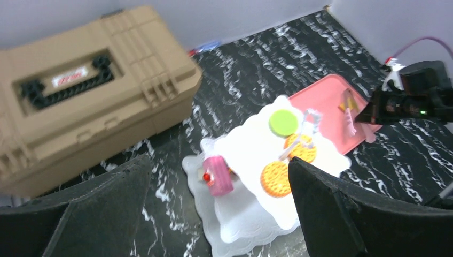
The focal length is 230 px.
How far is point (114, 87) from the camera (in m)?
0.40
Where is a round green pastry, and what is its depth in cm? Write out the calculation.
Location: (283, 122)
Edge pixels: (269, 123), (298, 123)
Span in the image = 298 - 269 = 29 px
True span ≈ 4.5 cm
Depth = focal length · true span / span in the image = 230 · 4.5 / 29 = 35.7 cm
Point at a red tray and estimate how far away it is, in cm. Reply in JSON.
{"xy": [320, 97], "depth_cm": 70.8}
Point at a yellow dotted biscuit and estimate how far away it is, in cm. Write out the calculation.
Location: (274, 175)
Edge pixels: (272, 162), (277, 197)
Span in the image = √((277 - 272)² + (197 - 162)²) = 35 px
True span ≈ 4.6 cm
Depth = focal length · true span / span in the image = 230 · 4.6 / 35 = 30.2 cm
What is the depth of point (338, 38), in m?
0.84
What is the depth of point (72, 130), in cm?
38.7
